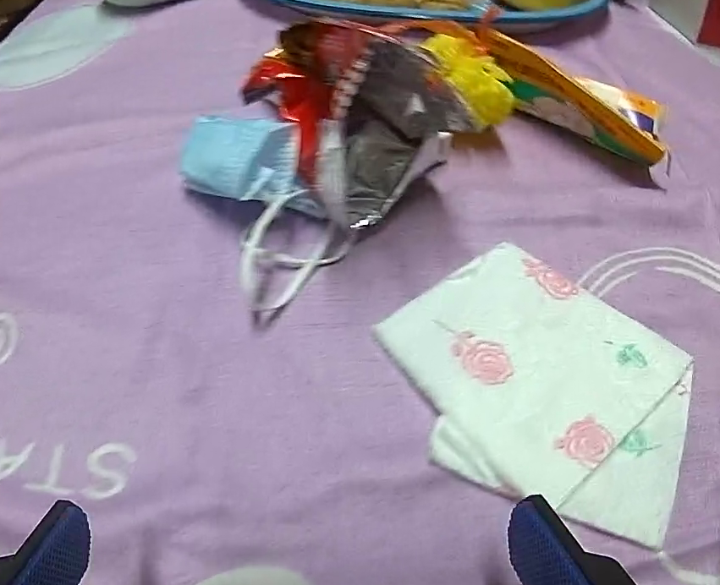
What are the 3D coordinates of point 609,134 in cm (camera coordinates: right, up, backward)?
(12.3, 8.0, -22.8)

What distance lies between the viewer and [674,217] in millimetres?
216

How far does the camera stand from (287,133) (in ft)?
0.648

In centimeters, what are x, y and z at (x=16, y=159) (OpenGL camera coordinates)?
(-20.4, 8.8, -26.0)

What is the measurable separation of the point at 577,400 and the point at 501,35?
0.172 meters

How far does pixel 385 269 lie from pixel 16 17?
2.079 metres

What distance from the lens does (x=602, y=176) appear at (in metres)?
0.234

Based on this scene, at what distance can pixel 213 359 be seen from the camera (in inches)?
7.05

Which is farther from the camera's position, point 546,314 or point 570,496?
point 546,314

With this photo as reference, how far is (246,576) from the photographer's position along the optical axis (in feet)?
0.442

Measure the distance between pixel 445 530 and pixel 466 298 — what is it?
8.3cm

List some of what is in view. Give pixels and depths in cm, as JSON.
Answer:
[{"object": "purple tablecloth", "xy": [95, 289], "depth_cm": 20.0}, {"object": "blue face mask", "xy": [234, 157], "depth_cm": 19.6}, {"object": "orange wrapper", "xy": [587, 102], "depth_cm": 22.3}, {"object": "yellow wrapper ball", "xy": [472, 77], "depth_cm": 21.6}]

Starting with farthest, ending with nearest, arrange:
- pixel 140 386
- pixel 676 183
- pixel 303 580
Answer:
pixel 676 183
pixel 140 386
pixel 303 580

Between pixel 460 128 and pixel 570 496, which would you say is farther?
pixel 460 128

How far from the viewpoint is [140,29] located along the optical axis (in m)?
0.358

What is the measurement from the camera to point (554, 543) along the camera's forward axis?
90 millimetres

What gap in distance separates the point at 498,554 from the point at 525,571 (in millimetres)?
41

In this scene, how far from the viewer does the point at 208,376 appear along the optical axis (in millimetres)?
175
